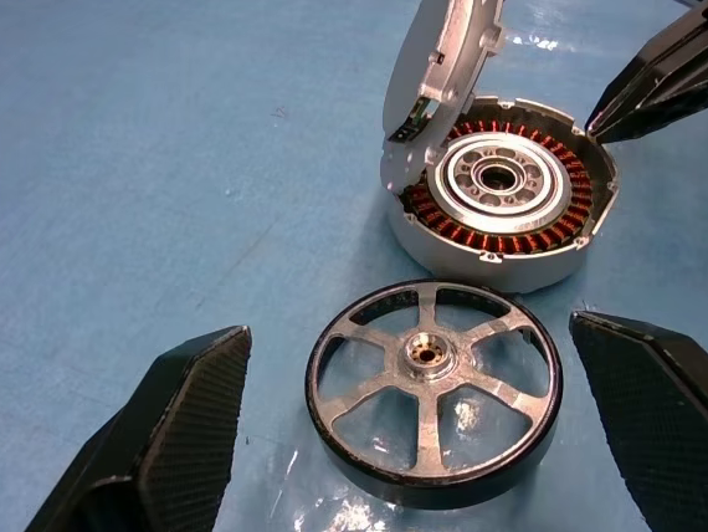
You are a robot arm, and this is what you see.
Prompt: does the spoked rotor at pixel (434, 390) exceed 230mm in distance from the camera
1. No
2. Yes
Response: 1

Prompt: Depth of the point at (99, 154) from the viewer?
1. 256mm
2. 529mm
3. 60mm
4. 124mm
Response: 1

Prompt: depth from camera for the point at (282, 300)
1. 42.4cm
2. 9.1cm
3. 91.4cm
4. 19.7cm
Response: 4

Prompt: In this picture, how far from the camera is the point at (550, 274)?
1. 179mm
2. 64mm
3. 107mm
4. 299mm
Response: 1

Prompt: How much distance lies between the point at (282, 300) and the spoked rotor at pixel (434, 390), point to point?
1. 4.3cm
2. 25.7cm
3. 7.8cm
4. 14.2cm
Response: 3

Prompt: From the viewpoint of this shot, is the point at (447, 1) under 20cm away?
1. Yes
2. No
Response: 1

